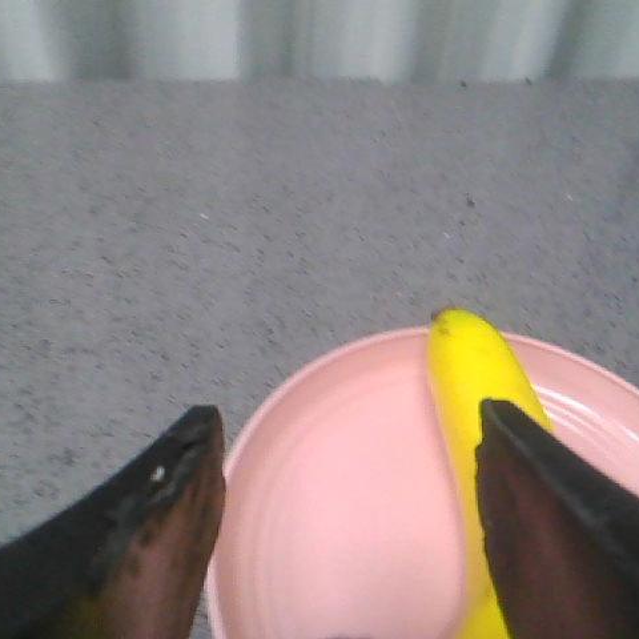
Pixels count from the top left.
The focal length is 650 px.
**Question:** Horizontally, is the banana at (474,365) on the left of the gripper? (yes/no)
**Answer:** No

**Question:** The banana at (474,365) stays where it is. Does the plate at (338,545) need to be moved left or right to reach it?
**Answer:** right

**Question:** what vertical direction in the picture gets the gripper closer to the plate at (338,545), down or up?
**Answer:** down

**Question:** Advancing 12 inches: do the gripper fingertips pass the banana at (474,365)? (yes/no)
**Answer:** Yes

